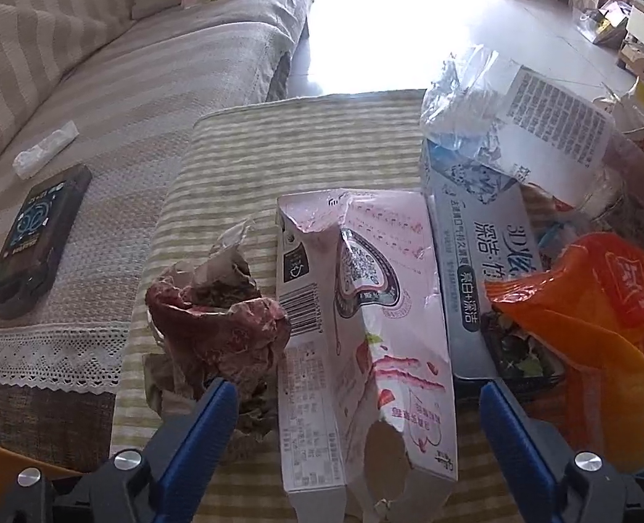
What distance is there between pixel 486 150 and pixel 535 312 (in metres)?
0.08

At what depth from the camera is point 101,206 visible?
0.36 meters

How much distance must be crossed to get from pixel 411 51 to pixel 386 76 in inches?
10.80

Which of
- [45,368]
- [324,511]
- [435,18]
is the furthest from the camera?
[435,18]

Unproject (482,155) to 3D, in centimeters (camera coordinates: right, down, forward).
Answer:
(7.3, -5.0, 16.0)

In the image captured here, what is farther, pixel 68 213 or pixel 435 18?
pixel 435 18

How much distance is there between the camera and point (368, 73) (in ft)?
4.08

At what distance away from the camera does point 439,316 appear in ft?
0.47

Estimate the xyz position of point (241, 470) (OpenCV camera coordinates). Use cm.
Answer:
(-3.8, 9.2, 14.8)

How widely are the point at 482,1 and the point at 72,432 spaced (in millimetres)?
2700

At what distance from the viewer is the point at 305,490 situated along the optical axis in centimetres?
11.8

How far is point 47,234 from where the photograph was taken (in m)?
0.31

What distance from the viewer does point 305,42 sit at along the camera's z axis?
4.953 ft

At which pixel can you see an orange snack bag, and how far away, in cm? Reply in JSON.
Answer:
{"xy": [619, 359], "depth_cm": 9.9}

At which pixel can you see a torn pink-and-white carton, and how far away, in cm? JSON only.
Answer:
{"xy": [366, 341], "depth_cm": 11.4}

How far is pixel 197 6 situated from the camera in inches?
35.48

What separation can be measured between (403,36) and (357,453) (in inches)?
69.41

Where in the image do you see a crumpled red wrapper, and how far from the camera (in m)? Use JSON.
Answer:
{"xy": [218, 329], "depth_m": 0.141}

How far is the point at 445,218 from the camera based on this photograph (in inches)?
6.69

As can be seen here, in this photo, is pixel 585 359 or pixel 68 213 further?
pixel 68 213

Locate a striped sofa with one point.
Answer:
[20,88]

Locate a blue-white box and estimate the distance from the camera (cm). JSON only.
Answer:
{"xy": [483, 267], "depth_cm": 15.1}
